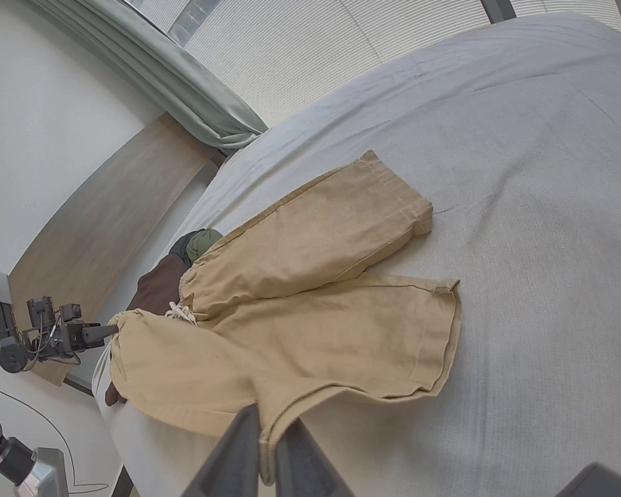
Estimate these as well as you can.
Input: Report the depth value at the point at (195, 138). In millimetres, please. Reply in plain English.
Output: Roughly 1257 mm from the viewpoint.
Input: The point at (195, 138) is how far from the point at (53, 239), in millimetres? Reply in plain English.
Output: 947 mm
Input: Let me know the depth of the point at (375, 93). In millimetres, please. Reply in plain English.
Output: Looks like 654 mm.
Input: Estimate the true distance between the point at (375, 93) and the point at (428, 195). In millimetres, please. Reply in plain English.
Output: It's about 546 mm.
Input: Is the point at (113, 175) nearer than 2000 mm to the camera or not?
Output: yes
